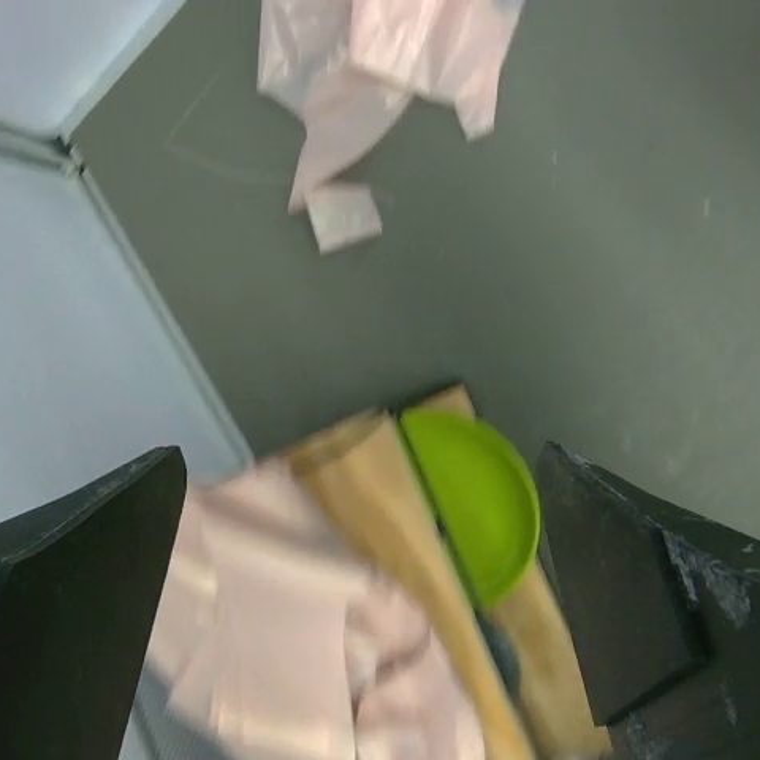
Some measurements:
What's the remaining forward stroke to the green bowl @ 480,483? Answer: Approx. 15 cm.
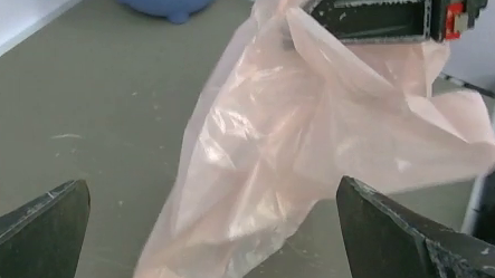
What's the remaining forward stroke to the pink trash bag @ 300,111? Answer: Approx. 10 cm.
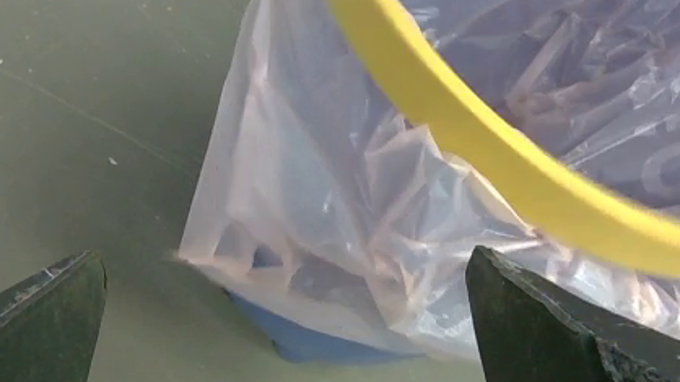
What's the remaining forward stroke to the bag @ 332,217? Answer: Approx. 6 cm.
